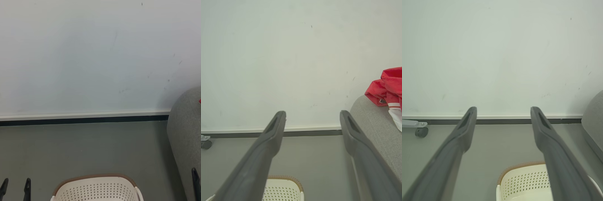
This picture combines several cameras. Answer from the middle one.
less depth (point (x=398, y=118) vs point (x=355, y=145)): point (x=355, y=145)
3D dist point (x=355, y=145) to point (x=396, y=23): 0.649 m
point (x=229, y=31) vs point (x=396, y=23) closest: point (x=396, y=23)
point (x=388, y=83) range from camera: 0.300 m
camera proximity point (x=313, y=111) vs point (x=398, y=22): point (x=398, y=22)
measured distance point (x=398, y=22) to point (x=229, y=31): 0.716 m
